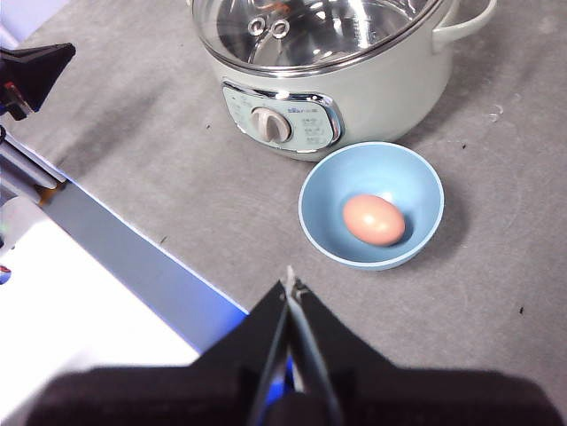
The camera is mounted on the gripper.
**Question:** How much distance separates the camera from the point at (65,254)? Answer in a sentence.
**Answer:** It's about 0.464 metres away.

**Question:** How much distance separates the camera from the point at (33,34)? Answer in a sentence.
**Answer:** It's about 0.723 metres away.

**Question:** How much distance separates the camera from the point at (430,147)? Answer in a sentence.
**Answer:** It's about 0.409 metres away.

